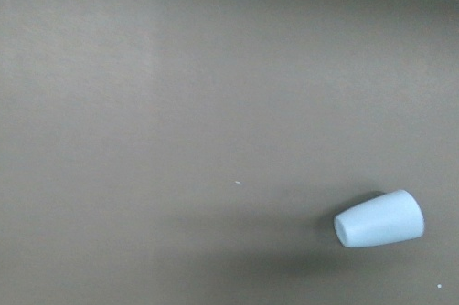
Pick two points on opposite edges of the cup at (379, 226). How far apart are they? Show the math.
Physical span ≈ 7.1 cm
Edges: (372, 198), (384, 244)
Span in pixels = √((384 − 372)² + (244 − 198)²) = 48 px
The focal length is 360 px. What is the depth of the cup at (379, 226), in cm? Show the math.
Depth = focal length × physical span ÷ span in pixels = 360 × 7.1 ÷ 48 = 53.2 cm
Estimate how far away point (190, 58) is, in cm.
52.0
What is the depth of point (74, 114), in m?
0.530
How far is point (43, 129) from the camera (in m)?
0.532
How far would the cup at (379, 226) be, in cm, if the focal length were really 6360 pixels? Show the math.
Depth = focal length × physical span ÷ span in pixels = 6360 × 7.1 ÷ 48 = 940.8 cm
